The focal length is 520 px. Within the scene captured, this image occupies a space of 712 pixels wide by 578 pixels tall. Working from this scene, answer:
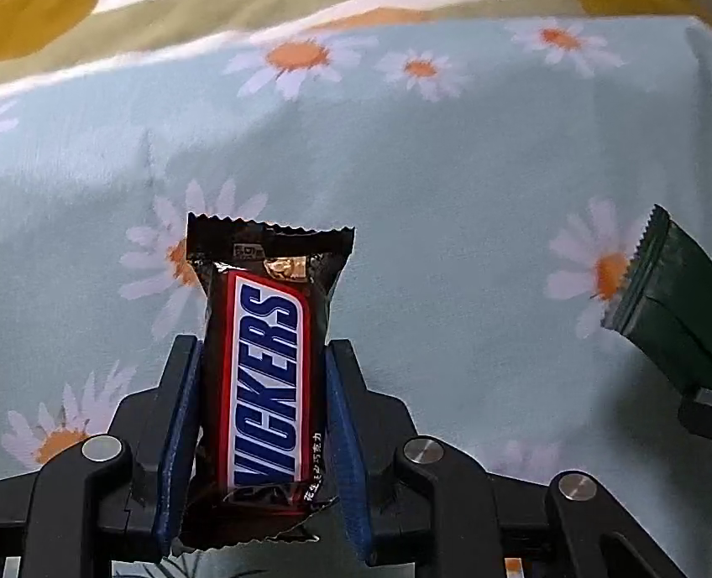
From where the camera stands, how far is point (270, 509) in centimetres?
10.0

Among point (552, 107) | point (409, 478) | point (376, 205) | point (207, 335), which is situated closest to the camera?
point (409, 478)

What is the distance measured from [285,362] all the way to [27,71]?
0.427 metres

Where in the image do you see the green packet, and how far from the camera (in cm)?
[693,323], 13.7 cm

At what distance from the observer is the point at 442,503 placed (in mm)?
71

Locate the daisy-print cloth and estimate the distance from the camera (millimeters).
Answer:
(432,179), 175 millimeters

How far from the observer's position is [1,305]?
0.437ft

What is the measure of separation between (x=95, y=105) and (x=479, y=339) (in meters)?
0.162

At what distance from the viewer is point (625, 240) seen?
0.181 meters

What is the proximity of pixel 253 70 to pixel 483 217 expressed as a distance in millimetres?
105

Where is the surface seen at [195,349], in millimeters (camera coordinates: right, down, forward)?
(-35, 14, 111)

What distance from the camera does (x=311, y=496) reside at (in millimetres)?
100

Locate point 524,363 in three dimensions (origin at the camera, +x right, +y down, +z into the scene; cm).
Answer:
(5.4, 2.5, 15.9)

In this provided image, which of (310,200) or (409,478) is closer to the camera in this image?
(409,478)

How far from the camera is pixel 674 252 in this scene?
0.145 metres

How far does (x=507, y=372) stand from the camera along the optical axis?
6.18 inches

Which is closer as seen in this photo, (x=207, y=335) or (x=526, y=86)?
(x=207, y=335)

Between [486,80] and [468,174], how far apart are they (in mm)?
51

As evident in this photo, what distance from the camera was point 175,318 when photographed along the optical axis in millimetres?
144
